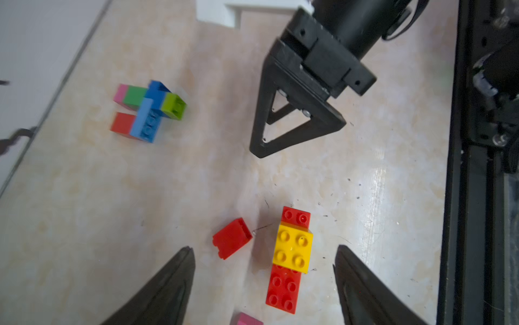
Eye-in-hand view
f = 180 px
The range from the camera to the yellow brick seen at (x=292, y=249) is 164 millimetres.
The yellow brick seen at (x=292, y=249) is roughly 32 millimetres across.
